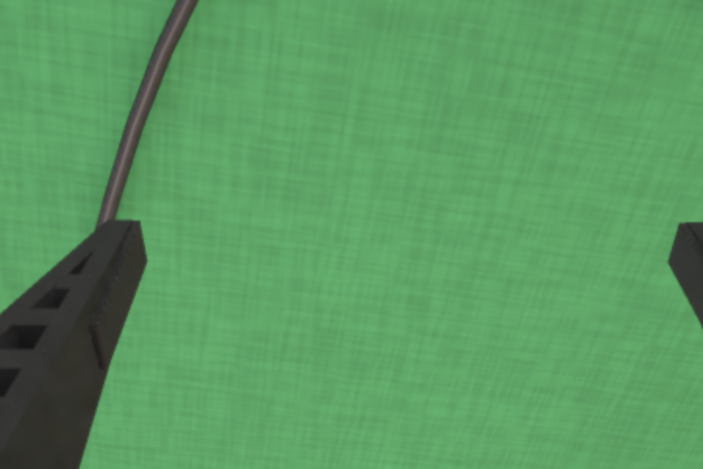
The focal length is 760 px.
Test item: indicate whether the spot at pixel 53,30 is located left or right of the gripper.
Left, I think.
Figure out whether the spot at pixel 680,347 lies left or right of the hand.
It's right for the spot at pixel 680,347.
